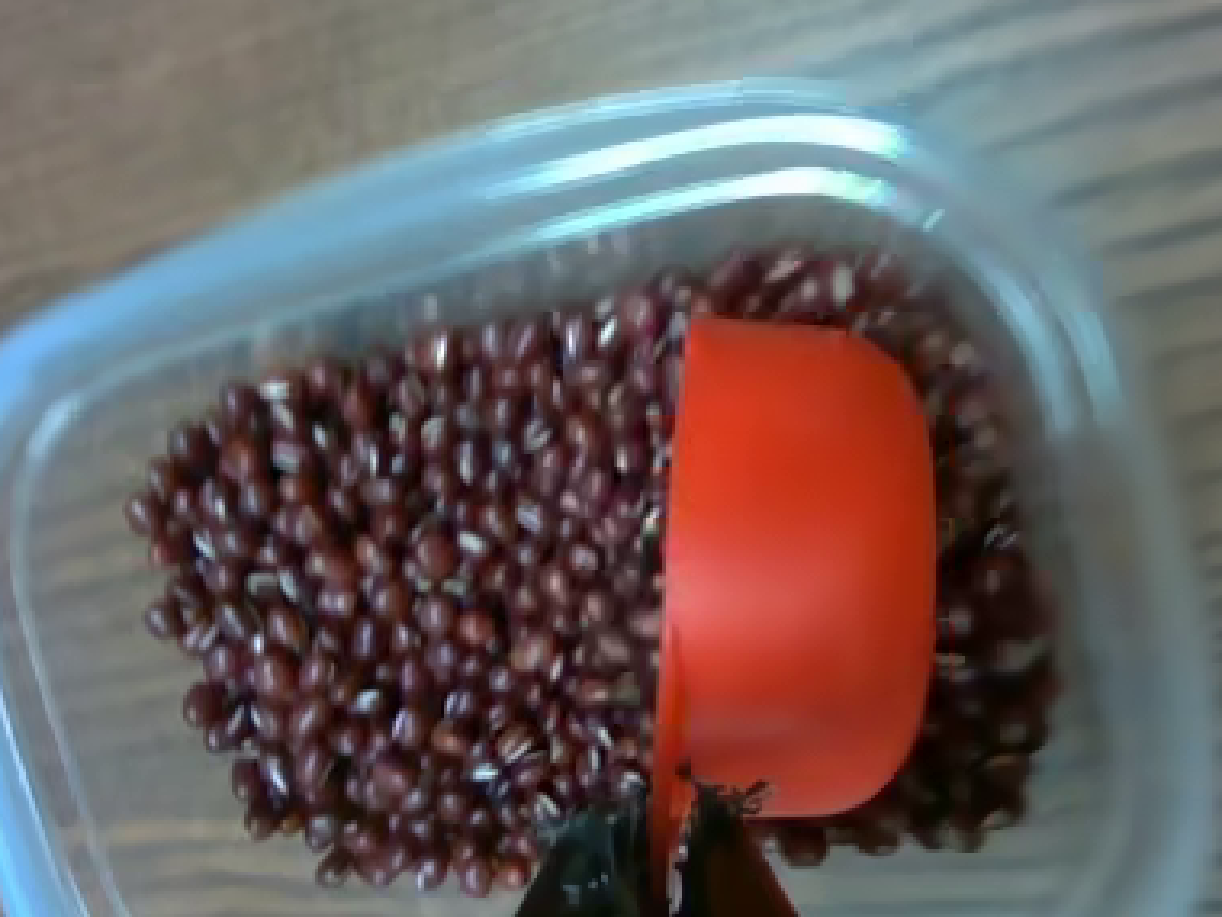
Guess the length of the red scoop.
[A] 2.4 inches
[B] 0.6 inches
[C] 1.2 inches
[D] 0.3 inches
A
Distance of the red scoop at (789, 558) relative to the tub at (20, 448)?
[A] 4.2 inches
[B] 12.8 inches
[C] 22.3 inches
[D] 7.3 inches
D
